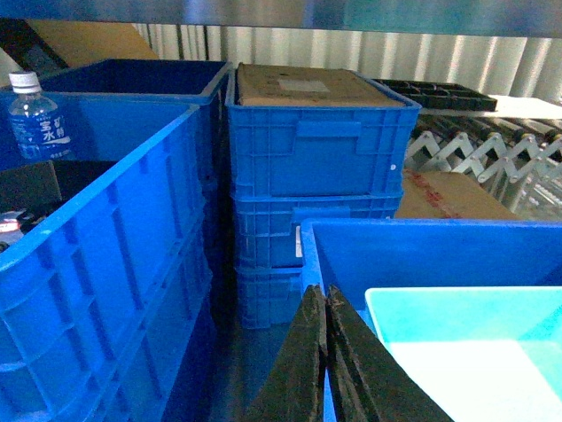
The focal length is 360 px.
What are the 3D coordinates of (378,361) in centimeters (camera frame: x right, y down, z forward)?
(1.9, 3.0, 7.0)

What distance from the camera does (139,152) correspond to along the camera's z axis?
0.362 meters

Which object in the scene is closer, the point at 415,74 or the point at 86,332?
the point at 86,332

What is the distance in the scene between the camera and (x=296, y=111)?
0.564m

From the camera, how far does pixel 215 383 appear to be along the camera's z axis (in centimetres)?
66.3

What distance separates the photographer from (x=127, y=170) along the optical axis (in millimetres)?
326

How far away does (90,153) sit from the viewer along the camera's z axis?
0.602m

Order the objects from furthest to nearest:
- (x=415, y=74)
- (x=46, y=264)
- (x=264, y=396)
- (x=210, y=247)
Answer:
(x=415, y=74) → (x=210, y=247) → (x=46, y=264) → (x=264, y=396)

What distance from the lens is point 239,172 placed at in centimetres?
60.1

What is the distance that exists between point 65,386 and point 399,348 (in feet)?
1.384

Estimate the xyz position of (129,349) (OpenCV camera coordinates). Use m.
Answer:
(-0.145, 0.134, 0.348)

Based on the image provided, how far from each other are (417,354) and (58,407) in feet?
1.450

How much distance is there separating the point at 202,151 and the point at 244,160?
70mm

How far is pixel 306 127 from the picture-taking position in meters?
0.566

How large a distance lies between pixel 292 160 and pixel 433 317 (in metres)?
0.322

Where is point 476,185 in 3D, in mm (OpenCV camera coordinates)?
(555, -72, 1016)

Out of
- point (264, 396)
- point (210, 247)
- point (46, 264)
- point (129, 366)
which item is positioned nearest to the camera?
point (264, 396)

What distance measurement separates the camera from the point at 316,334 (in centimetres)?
7.7

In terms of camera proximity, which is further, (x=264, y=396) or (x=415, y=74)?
(x=415, y=74)

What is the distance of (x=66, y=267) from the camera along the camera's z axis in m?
0.248

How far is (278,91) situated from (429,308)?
1.459 ft

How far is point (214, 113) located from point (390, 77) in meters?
1.169

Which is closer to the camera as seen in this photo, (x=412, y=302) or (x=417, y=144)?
(x=412, y=302)
